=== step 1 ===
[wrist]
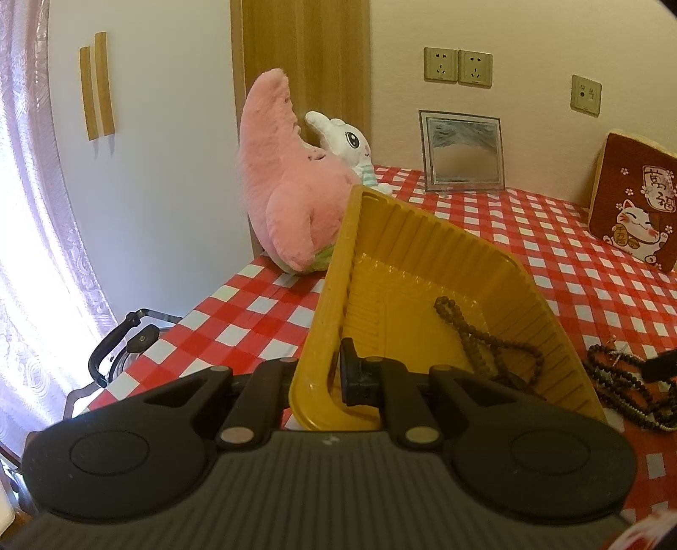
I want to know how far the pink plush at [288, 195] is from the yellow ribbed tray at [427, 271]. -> Roughly 16.9 cm.
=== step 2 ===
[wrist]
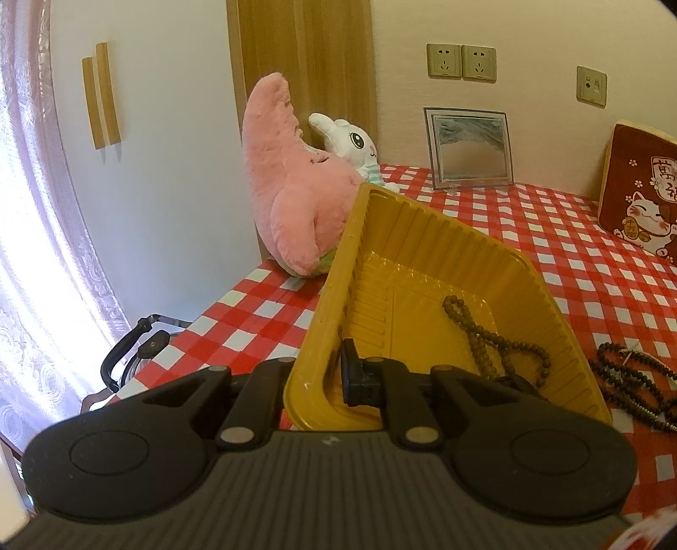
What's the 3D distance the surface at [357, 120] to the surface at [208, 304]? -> My estimate is 51.3 cm.
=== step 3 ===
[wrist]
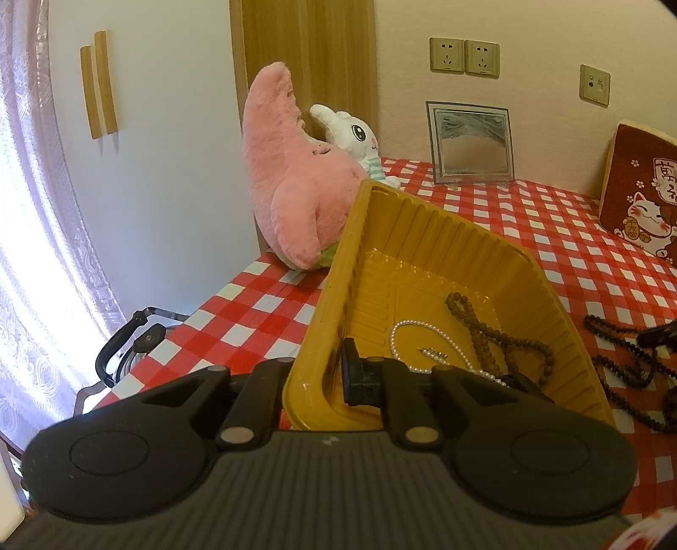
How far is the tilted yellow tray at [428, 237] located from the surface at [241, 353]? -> It comes to 21.8 cm.
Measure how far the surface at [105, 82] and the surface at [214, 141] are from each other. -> It's about 32.5 cm.
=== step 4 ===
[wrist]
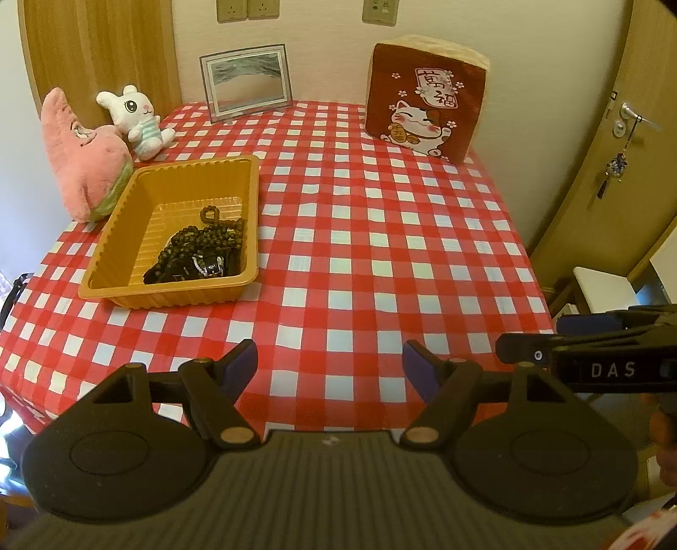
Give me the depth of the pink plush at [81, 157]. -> Roughly 35.5 cm.
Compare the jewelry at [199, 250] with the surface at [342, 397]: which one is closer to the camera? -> Closer: the surface at [342, 397]
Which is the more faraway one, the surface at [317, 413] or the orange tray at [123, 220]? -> I think the orange tray at [123, 220].
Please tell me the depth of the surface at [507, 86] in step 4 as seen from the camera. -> 68.6 cm from the camera.
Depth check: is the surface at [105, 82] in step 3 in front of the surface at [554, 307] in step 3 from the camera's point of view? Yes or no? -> no
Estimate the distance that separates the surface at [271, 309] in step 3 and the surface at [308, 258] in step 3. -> Close to 7.4 cm.
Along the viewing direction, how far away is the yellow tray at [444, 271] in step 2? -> Its depth is about 33.0 cm.
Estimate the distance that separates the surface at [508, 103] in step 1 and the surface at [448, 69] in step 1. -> Around 16.9 cm.
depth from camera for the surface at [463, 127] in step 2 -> Around 58.3 cm.
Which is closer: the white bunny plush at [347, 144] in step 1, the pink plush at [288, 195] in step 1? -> The pink plush is the nearer one.
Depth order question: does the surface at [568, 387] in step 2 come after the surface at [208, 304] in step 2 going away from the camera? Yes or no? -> no
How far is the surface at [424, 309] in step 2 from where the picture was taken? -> Roughly 28.4 cm.
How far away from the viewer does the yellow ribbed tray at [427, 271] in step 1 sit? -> Close to 33.4 cm.
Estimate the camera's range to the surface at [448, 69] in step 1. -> The camera is 62.2 cm from the surface at [448, 69] in step 1.
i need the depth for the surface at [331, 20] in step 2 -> It's about 45.8 cm away.
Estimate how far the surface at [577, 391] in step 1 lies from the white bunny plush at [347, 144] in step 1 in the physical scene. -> 44.3 cm
